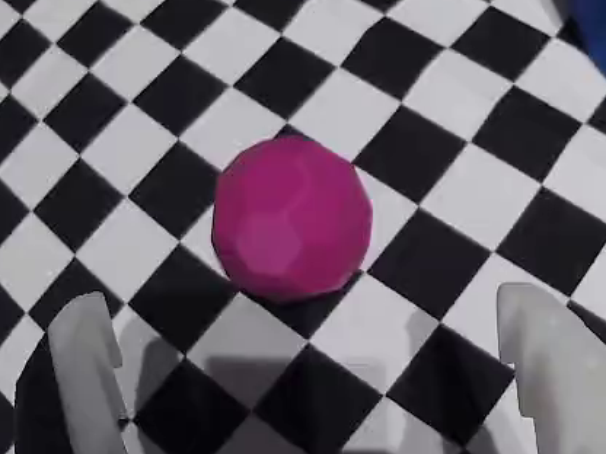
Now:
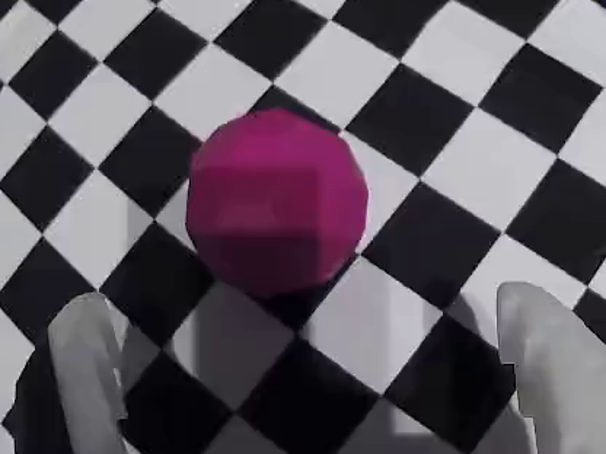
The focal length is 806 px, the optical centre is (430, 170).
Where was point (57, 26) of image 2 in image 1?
[88, 70]
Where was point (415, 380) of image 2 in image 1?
[415, 382]
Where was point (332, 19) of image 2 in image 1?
[341, 66]
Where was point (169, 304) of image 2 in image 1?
[192, 316]
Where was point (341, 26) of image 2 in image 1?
[349, 72]
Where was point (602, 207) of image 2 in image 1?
[582, 229]
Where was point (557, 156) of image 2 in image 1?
[541, 184]
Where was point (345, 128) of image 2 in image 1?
[352, 162]
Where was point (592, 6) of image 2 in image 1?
[573, 52]
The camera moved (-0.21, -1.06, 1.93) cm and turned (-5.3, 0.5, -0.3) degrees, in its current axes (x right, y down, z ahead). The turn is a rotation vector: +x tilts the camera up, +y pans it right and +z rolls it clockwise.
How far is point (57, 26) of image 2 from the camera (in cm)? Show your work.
Match in image 1: (88, 70)
Lens distortion: too large to triangulate
Depth by eye ≈ 18.4 cm
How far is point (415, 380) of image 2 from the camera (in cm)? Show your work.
Match in image 1: (415, 382)
Lens distortion: too large to triangulate
Depth by eye ≈ 14.7 cm
